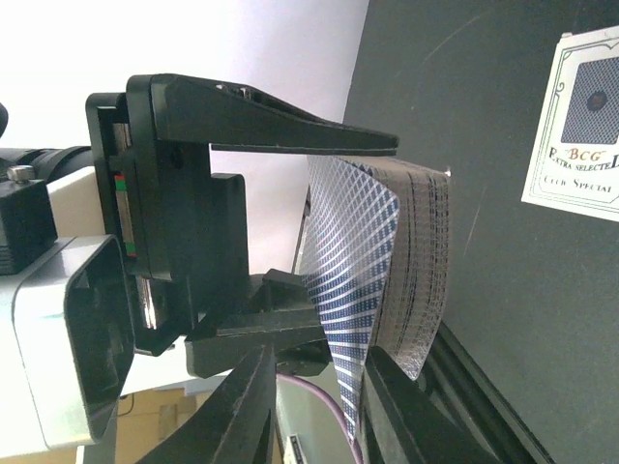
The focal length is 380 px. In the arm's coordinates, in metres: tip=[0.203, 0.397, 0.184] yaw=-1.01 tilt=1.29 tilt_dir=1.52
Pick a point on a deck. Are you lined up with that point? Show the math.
Deck: pixel (421, 261)
Going straight down, the gripper lands at: (316, 364)
Offset right in the picture ≈ 0.009 m
Offset up in the picture ≈ 0.026 m
Picture right, in the arm's axes = (cos(yaw), sin(yaw)) = (cos(-1.01), sin(-1.01)) = (0.532, -0.847)
Picture up, in the arm's axes = (-sin(yaw), cos(yaw)) = (0.847, 0.532)
Move = offset right × picture right + offset up × picture up = 0.009 × (0.532, -0.847) + 0.026 × (0.847, 0.532) = (0.027, 0.006) m
Goal = tip + move = (0.203, 0.397) + (0.027, 0.006) = (0.230, 0.403) m
Length of the move = √(0.027² + 0.006²) = 0.028 m
Lined up (within 0.02 m)? 0.028 ≥ 0.02, so no
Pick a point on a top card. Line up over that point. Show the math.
Top card: pixel (353, 280)
Going straight down, the gripper lands at: (316, 364)
Offset right in the picture ≈ -0.011 m (as if seen from straight overhead; perspective puts the point's pixel right of the landing spot)
Offset up in the picture ≈ 0.021 m
Picture right, in the arm's axes = (cos(yaw), sin(yaw)) = (cos(-1.01), sin(-1.01)) = (0.532, -0.847)
Picture up, in the arm's axes = (-sin(yaw), cos(yaw)) = (0.847, 0.532)
Move = offset right × picture right + offset up × picture up = -0.011 × (0.532, -0.847) + 0.021 × (0.847, 0.532) = (0.012, 0.020) m
Goal = tip + move = (0.203, 0.397) + (0.012, 0.020) = (0.215, 0.417) m
Length of the move = √(0.012² + 0.020²) = 0.023 m
Lined up before the move (within 0.02 m)? 0.023 ≥ 0.02, so no
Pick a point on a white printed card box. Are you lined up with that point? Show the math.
White printed card box: pixel (580, 126)
Going straight down, the gripper lands at: (316, 364)
Offset right in the picture ≈ -0.036 m (as if seen from straight overhead; perspective puts the point's pixel right of the landing spot)
Offset up in the picture ≈ 0.099 m
Picture right, in the arm's axes = (cos(yaw), sin(yaw)) = (cos(-1.01), sin(-1.01)) = (0.532, -0.847)
Picture up, in the arm's axes = (-sin(yaw), cos(yaw)) = (0.847, 0.532)
Move = offset right × picture right + offset up × picture up = -0.036 × (0.532, -0.847) + 0.099 × (0.847, 0.532) = (0.065, 0.083) m
Goal = tip + move = (0.203, 0.397) + (0.065, 0.083) = (0.268, 0.480) m
Length of the move = √(0.065² + 0.083²) = 0.105 m
Lined up (within 0.02 m)? 0.105 ≥ 0.02, so no
